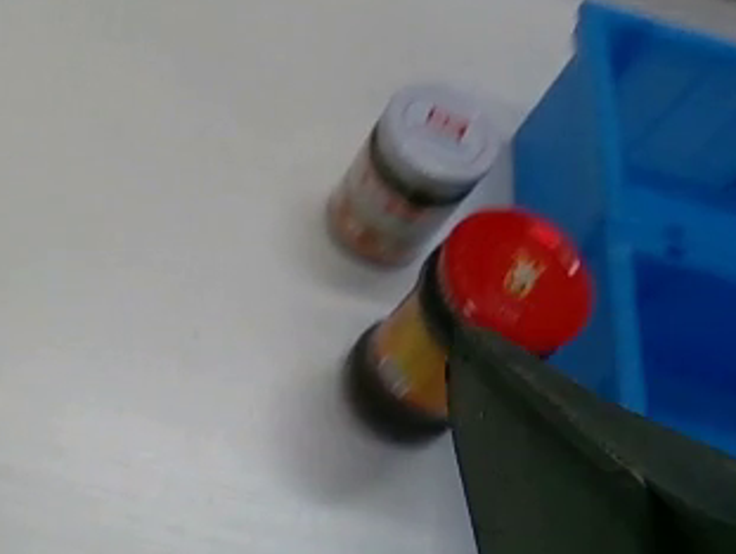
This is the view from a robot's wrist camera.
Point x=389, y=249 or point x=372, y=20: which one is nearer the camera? point x=389, y=249
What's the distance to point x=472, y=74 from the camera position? 63.6 centimetres
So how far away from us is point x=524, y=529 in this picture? 11.7 centimetres
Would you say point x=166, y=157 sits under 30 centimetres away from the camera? no
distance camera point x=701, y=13 75.6 centimetres
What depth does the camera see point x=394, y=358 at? 44.5 centimetres
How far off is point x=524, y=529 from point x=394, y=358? 32.8 centimetres
